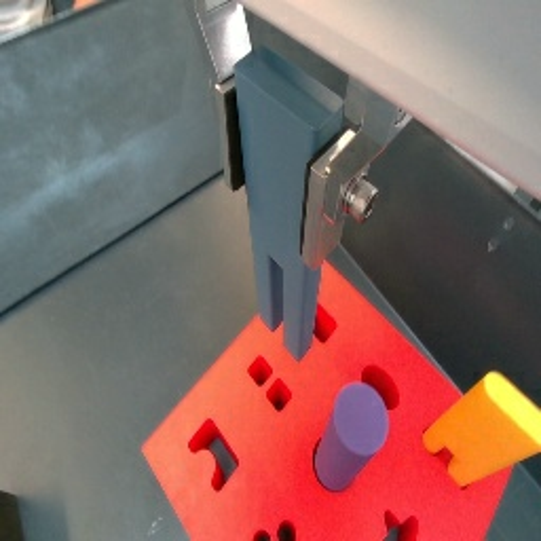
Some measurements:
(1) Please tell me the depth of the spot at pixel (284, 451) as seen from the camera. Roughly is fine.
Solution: 28 centimetres from the camera.
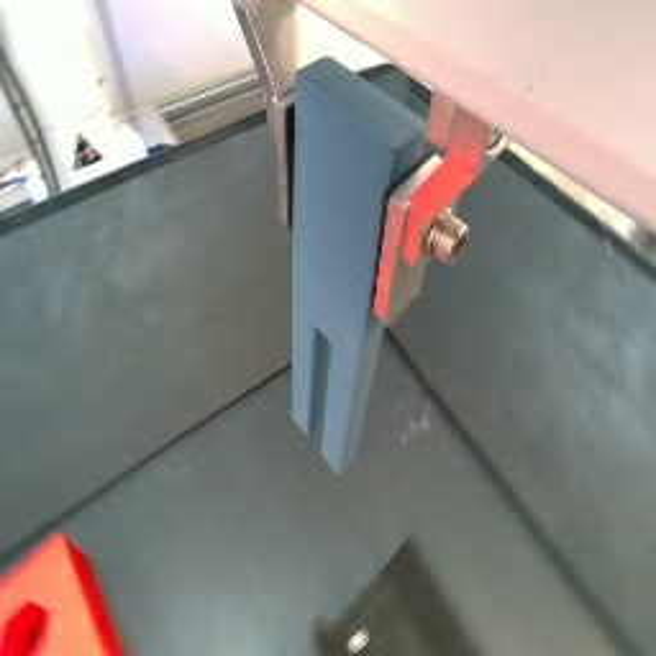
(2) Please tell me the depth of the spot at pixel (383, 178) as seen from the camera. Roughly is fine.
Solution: 11 centimetres from the camera.
